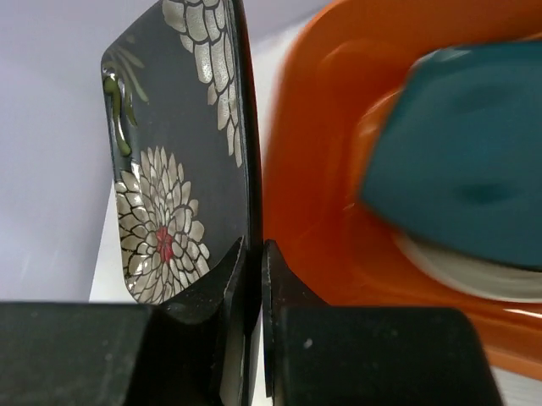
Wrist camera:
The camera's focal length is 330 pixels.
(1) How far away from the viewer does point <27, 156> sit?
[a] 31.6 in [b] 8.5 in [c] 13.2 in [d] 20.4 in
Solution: [a] 31.6 in
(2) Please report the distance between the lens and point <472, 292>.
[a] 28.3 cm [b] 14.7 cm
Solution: [a] 28.3 cm
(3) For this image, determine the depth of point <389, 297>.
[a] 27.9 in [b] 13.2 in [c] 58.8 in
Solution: [b] 13.2 in
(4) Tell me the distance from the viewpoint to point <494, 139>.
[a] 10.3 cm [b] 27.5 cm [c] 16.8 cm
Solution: [b] 27.5 cm
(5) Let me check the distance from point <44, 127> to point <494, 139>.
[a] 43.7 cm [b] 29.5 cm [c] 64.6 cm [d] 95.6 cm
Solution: [d] 95.6 cm
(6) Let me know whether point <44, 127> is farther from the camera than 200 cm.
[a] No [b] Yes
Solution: [a] No
